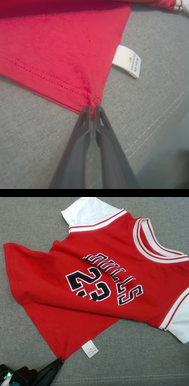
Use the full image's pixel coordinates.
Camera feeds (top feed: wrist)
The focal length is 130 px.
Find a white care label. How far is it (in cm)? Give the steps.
Location: (128, 61)
Edges: (115, 52), (140, 68)
Span in the image = √((140 - 115)² + (68 - 52)²) = 30 px
Physical span ≈ 2.9 cm
Distance from the camera = focal length · physical span / span in the image = 130 · 2.9 / 30 = 12.6 cm
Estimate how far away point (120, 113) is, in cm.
11.2
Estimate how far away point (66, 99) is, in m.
0.10
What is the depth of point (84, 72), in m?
0.12
